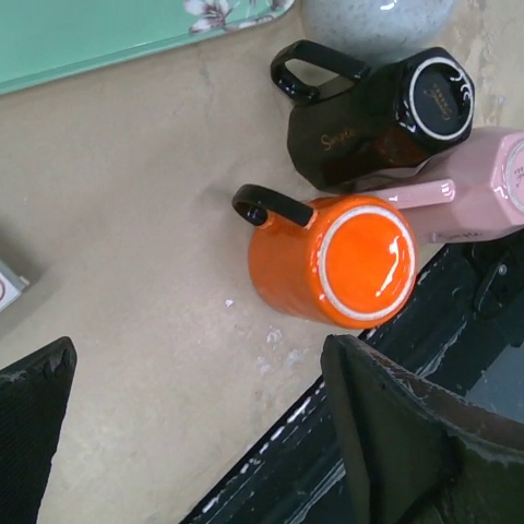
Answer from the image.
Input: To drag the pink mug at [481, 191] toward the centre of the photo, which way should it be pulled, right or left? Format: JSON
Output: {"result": "left"}
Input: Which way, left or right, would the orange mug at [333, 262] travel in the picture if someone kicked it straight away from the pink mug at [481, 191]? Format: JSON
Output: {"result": "left"}
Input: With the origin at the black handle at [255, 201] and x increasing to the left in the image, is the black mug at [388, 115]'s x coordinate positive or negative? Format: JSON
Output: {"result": "negative"}
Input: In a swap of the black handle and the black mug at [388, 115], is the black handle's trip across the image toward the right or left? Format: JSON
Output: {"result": "right"}
